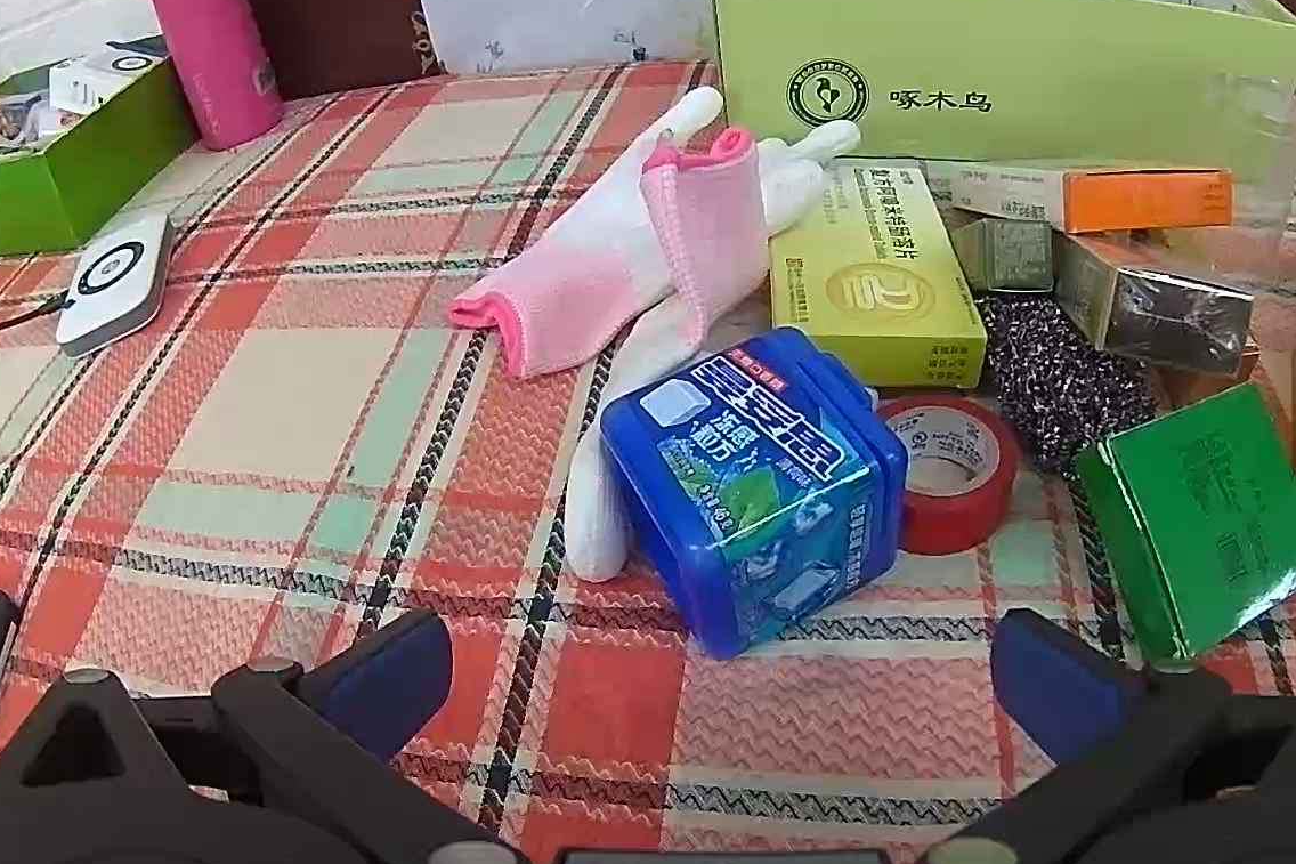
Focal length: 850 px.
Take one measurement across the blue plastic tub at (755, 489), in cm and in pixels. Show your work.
Actual size: about 7.1 cm
Opposite edges: (704, 359), (826, 608)
Size in the image = sqrt((826 - 704)^2 + (608 - 359)^2) = 277 px
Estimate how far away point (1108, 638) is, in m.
0.203
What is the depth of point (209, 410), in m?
0.293
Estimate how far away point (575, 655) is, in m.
0.215
